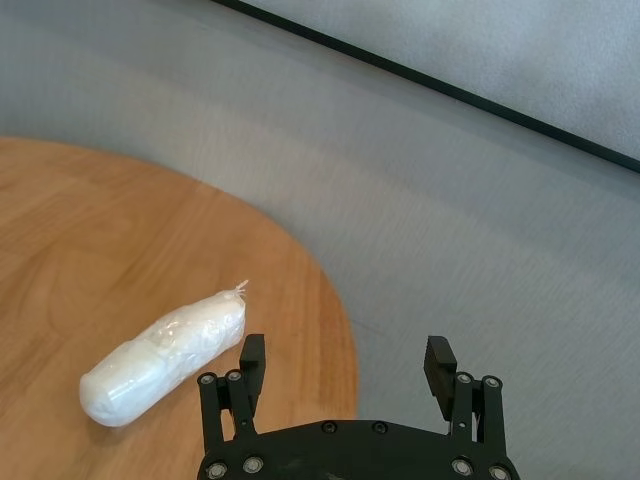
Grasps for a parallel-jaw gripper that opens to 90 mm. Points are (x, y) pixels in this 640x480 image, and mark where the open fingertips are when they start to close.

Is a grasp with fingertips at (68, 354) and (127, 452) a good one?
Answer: No

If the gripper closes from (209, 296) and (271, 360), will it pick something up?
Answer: No

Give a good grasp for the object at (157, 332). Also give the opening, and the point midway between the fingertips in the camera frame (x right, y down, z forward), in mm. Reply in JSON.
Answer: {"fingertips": [[133, 335], [209, 387]], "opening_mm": 71, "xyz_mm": [-109, 86, 286]}

